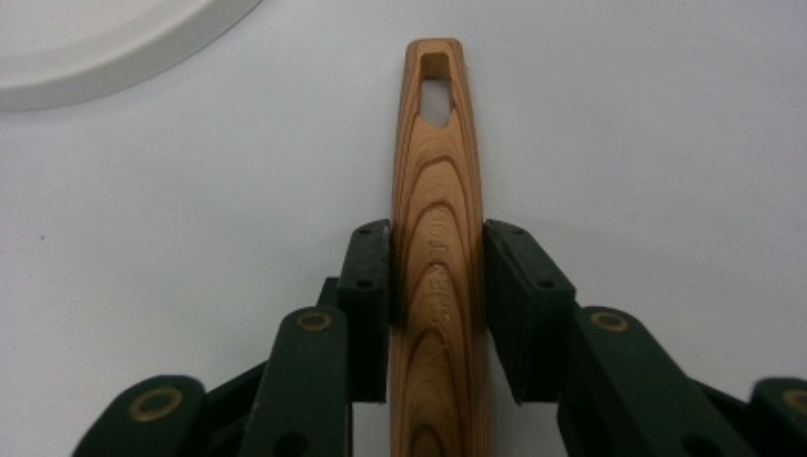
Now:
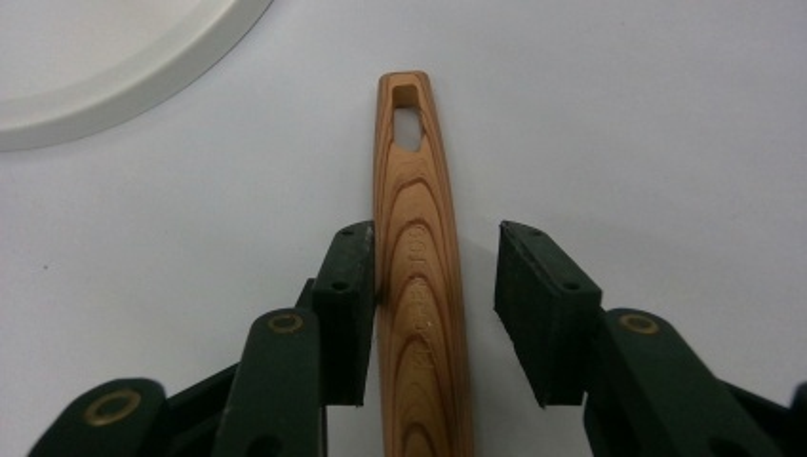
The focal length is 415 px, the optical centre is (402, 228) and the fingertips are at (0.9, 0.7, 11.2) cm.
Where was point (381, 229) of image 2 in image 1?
[400, 210]
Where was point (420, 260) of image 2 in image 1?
[441, 246]
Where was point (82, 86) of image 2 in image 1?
[88, 45]
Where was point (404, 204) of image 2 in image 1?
[427, 184]
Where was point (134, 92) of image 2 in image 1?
[142, 54]
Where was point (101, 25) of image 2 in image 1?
out of view
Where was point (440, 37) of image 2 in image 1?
[475, 3]
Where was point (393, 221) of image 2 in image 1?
[413, 203]
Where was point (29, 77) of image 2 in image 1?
[32, 31]
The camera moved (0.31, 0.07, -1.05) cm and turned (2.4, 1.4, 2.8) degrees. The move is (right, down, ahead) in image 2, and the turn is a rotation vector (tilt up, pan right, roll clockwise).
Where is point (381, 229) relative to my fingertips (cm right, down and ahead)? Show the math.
Match in image 1: (400, 210)
Lens distortion: small
With the camera's turn undone = (400, 210) rotated by (-2.4, -1.4, -2.8) degrees = (389, 228)
Shift in x = 389 - 381 = 8 px, too small to triangulate
Depth by eye ≈ 9.8 cm
Right of the camera = (x - centre x) * depth / focal length = (381 - 402) * 9.8 / 415 = -0.5 cm
Down from the camera = (y - centre y) * depth / focal length = (229 - 228) * 9.8 / 415 = 0.0 cm
From the fingertips = (right, down, depth) - fingertips = (-0.5, 0.0, 9.8) - (0.9, 0.7, 11.2) = (-1.4, -0.7, -1.4) cm
Between the fingers? maybe
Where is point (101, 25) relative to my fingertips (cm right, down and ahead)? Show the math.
Match in image 1: out of view, so can't triangulate
Depth by eye ≈ 14.0 cm
Right of the camera ≈ -10.3 cm
Down from the camera ≈ -6.9 cm
From the fingertips = (right, down, depth) - fingertips = (-10.3, -6.9, 14.0) - (0.9, 0.7, 11.2) = (-11.2, -7.6, 2.8) cm
Between the fingers? no
